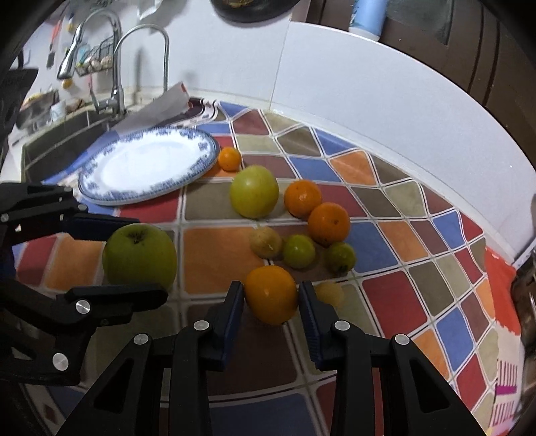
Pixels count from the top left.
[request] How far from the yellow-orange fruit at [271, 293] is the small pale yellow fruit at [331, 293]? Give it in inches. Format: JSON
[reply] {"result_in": 2.2}
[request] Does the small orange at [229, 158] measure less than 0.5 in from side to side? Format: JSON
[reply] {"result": false}
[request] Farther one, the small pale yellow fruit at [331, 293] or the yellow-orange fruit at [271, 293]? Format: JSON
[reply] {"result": "small pale yellow fruit"}
